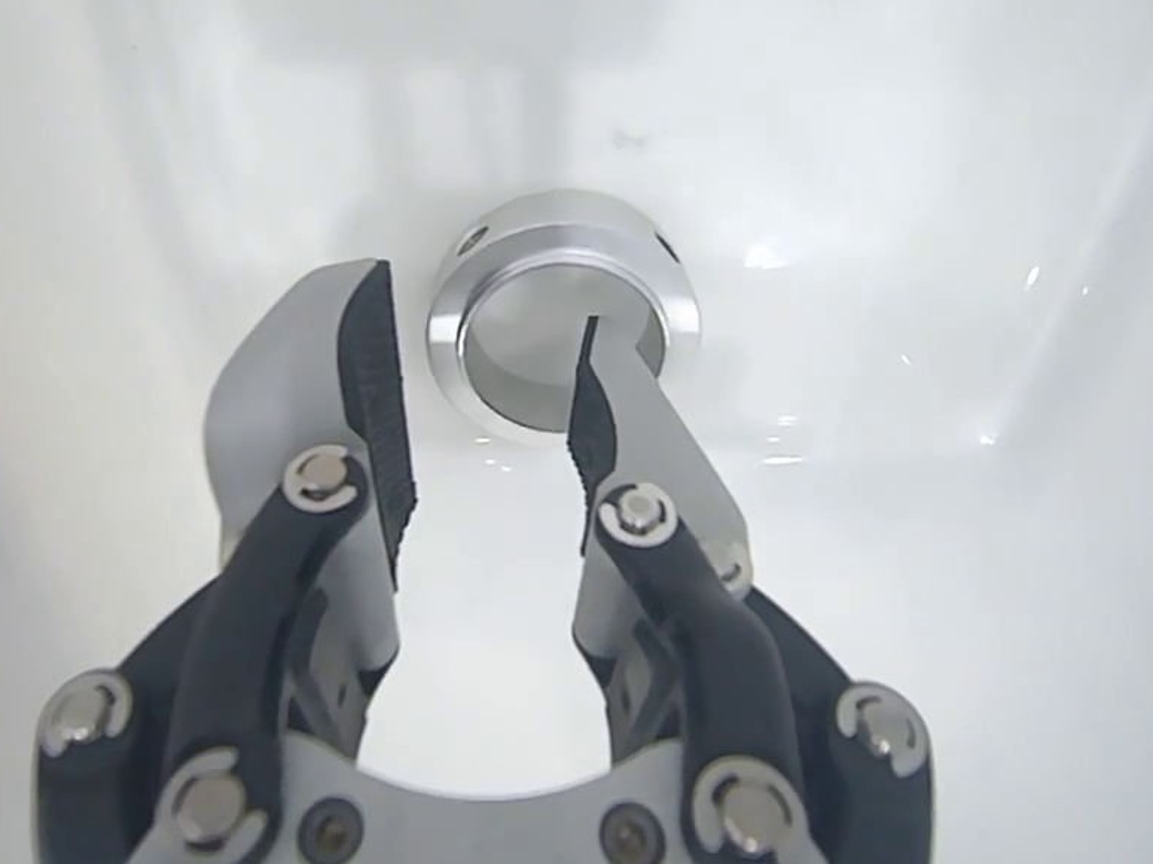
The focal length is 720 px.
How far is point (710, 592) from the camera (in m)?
0.08
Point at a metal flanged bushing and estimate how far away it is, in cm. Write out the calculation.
Pixel: (554, 260)
Opposite edges: (434, 377), (670, 247)
Size in the image = √((670 − 434)² + (377 − 247)²) = 269 px
Actual size ≈ 4.8 cm
Distance from the camera = focal length × actual size / size in the image = 720 × 4.8 / 269 = 12.8 cm
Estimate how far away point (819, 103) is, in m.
0.12
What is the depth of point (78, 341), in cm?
14.9
